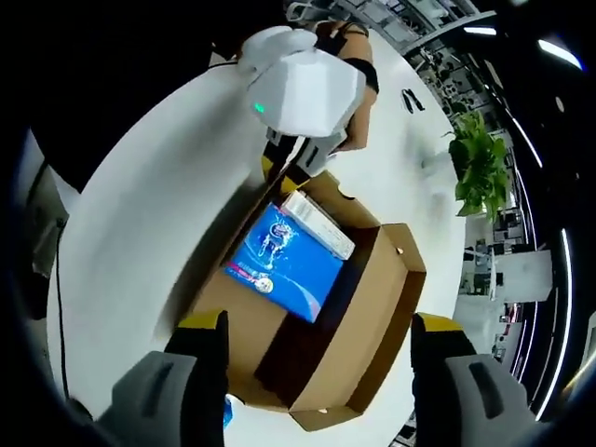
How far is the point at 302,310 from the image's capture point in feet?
0.758

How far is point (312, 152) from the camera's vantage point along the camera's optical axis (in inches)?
7.40

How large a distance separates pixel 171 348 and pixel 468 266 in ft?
14.328

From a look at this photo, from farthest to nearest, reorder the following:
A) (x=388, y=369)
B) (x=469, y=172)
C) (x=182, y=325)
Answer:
(x=469, y=172), (x=388, y=369), (x=182, y=325)

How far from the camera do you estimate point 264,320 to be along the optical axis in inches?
10.24

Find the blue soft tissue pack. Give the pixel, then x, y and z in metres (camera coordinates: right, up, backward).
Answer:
(282,261), at (-0.032, -0.036, -0.223)

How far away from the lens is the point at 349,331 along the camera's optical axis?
23.3 cm

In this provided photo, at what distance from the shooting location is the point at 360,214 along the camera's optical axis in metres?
0.274

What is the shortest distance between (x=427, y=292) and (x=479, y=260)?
145.11 inches

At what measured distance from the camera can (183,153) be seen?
0.727ft

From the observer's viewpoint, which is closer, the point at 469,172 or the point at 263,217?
the point at 263,217

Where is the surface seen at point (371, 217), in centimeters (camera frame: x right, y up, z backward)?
(8.6, 1.7, -27.2)

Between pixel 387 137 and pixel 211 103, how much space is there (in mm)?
468

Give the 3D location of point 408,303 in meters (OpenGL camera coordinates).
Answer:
(0.182, -0.138, -0.318)

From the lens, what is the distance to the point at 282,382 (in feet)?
0.668

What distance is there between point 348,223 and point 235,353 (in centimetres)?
26.3

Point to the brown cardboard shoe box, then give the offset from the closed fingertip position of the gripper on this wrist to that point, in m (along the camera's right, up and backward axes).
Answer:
(317, 326), offset (-0.003, -0.073, -0.111)

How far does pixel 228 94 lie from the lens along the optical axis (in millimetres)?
261

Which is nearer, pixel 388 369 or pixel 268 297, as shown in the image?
pixel 268 297
